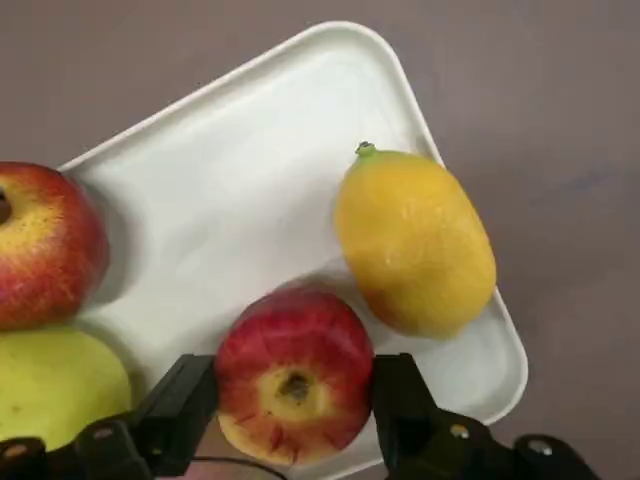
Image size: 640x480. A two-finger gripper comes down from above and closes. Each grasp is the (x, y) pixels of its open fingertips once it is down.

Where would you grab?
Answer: [[325, 269], [488, 204]]

